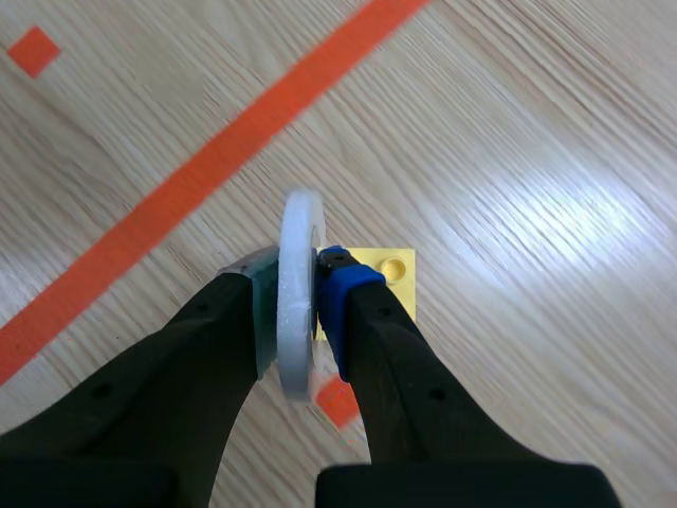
### Could you tell me how far apart the card at (302, 222) and the spot at pixel (262, 159) really are, in mm?
106 mm

### how much deeper in the frame is the spot at pixel (31, 320) than the card at (302, 222)
In mm, please.
87 mm

### From the camera's point of view, which is nearer: the spot at pixel (618, 157) or the spot at pixel (257, 349)?
The spot at pixel (257, 349)

